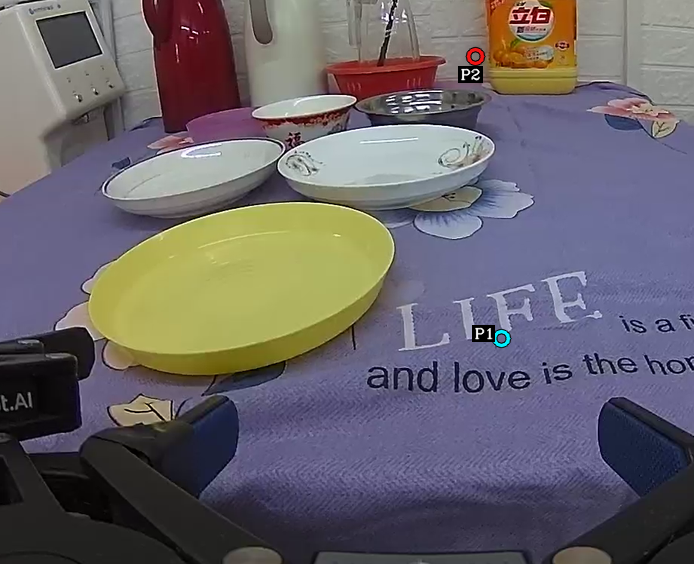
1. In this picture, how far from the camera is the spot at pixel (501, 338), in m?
0.249
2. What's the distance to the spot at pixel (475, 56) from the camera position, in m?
0.897
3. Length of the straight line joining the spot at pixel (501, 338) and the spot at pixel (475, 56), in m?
0.784
